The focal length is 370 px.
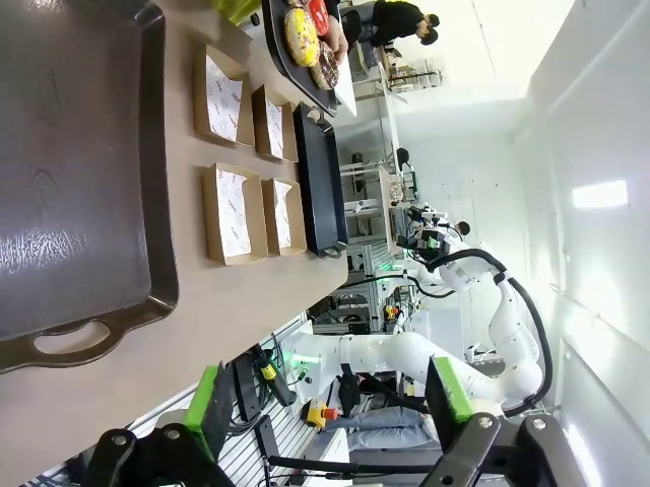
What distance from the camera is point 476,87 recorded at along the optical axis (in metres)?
3.608

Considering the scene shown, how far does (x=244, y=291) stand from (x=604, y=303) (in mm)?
2761

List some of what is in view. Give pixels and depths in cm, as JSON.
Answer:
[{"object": "brown tray", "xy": [71, 172], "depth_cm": 28.5}]

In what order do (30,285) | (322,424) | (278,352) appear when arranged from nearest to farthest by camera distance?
1. (30,285)
2. (278,352)
3. (322,424)

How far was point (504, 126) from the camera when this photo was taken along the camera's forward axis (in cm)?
393.0

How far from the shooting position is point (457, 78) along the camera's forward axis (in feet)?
12.434

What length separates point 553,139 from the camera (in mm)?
2890

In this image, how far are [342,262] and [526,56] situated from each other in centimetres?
358.5

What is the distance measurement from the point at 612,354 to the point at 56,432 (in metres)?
2.971

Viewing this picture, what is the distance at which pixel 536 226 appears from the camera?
12.100ft

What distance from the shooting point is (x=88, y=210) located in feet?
0.999

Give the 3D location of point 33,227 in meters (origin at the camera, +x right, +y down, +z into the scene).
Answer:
(-0.248, -0.018, 0.243)

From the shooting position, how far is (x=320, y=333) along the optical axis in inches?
101.81

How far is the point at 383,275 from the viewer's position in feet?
8.049

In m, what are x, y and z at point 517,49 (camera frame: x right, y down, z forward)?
(2.034, -2.105, 3.104)

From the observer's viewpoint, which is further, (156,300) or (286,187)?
(286,187)

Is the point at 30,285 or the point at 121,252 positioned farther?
the point at 121,252

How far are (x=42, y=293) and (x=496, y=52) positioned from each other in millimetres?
4228
